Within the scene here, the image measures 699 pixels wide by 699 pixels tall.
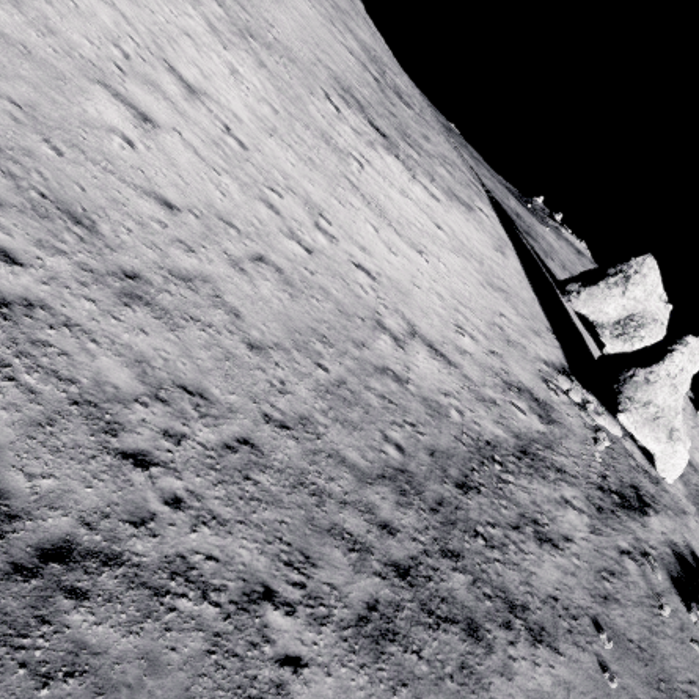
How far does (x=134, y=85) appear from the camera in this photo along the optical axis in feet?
45.3

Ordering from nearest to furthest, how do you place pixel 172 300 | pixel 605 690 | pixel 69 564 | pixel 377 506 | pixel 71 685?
pixel 71 685 < pixel 69 564 < pixel 172 300 < pixel 377 506 < pixel 605 690

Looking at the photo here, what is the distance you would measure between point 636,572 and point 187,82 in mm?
22536

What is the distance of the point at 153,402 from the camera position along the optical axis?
29.6 feet

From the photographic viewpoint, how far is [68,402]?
7851 millimetres

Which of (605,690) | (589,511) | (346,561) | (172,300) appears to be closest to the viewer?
(346,561)

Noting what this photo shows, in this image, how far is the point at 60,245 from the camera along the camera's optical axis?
9490 mm

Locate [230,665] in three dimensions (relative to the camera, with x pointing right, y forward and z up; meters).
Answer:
(-1.75, 7.07, -4.65)

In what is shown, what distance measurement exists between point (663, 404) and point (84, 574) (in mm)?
26730

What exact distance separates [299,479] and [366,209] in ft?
44.1

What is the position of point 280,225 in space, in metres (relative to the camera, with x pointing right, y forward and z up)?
(-2.12, 15.67, 3.75)

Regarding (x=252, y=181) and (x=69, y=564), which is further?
(x=252, y=181)

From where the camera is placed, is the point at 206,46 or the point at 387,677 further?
the point at 206,46

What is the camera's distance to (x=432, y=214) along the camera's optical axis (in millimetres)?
26102

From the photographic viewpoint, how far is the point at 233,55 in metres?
18.8

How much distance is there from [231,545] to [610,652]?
1226 centimetres

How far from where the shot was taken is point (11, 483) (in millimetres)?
6536

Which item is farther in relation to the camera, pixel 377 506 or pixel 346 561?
pixel 377 506

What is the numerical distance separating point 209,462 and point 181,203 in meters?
7.00

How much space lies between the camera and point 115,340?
9211 millimetres

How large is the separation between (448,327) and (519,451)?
553 centimetres

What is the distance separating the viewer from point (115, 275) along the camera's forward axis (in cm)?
1011

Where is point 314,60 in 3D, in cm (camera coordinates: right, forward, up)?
(-163, 2465, 1350)
